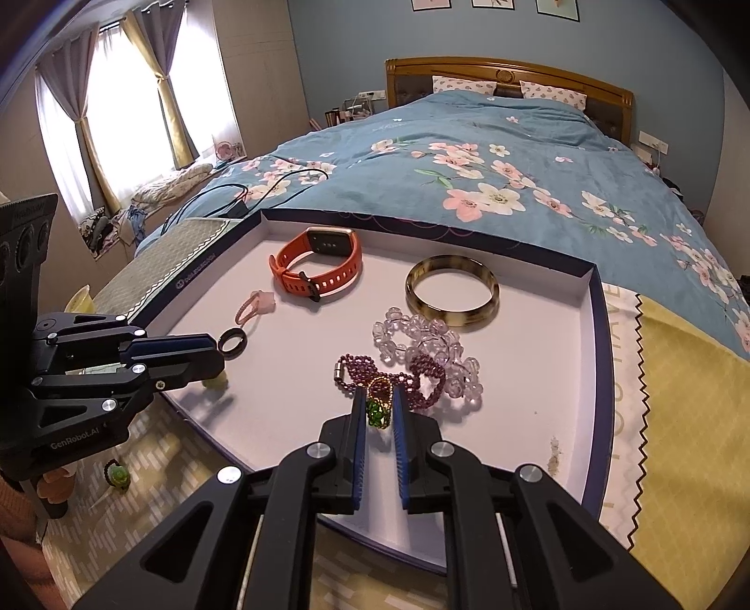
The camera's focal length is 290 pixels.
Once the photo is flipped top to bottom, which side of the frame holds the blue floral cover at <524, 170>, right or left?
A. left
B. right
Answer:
B
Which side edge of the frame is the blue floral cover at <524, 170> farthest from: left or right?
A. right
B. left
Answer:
B
